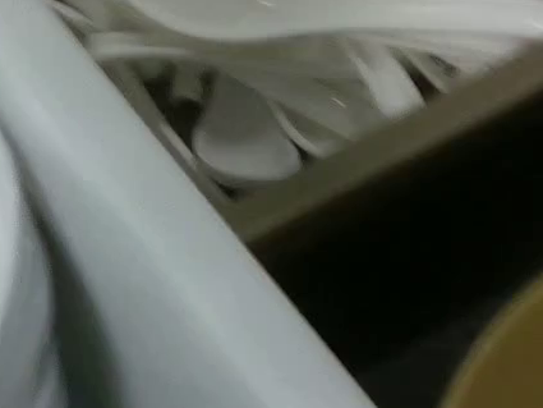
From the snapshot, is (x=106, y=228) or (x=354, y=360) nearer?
(x=106, y=228)

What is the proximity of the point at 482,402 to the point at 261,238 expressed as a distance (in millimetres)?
76

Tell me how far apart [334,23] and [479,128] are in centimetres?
7.8

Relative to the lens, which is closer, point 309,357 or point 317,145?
point 309,357

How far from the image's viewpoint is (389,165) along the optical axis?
0.357m

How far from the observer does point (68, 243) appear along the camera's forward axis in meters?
0.328

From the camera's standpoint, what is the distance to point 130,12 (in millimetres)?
427

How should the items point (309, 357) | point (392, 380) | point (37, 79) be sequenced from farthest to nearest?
1. point (392, 380)
2. point (37, 79)
3. point (309, 357)

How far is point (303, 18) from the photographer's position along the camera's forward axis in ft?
1.402

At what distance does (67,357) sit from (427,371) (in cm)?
12.6

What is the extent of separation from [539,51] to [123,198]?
165 millimetres

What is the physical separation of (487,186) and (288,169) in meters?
0.077

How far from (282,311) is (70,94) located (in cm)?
8.4

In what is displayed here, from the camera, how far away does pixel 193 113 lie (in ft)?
1.537

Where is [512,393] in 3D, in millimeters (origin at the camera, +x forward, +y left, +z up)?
(335, -67, -53)

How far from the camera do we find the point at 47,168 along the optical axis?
312 mm

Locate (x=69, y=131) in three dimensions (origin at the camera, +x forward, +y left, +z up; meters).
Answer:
(0.295, 0.052, 0.019)

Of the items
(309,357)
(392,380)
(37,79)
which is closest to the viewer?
(309,357)

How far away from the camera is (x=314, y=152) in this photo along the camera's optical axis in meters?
0.443

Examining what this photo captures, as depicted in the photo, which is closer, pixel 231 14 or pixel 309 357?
pixel 309 357

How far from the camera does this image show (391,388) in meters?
0.411

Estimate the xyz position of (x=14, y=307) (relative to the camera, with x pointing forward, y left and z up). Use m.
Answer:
(0.309, 0.070, -0.028)

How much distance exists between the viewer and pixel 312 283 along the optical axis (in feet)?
1.421
